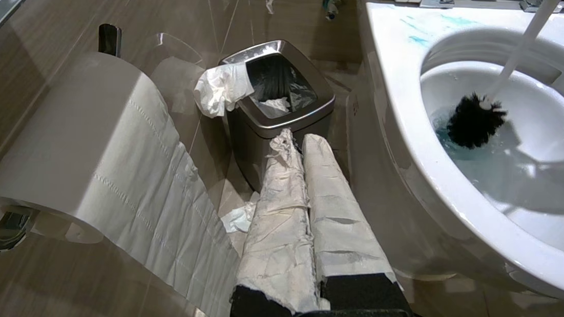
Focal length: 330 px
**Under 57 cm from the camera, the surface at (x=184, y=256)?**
yes

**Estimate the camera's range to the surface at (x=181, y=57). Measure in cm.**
Close to 50.4 cm.

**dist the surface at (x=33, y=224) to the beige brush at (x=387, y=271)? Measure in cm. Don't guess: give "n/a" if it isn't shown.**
n/a

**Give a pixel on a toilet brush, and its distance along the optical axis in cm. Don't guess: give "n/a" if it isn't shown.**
(x=475, y=120), 58.8 cm

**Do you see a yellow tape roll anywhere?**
no

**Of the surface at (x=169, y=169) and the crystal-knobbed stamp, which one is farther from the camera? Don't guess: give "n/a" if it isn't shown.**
n/a

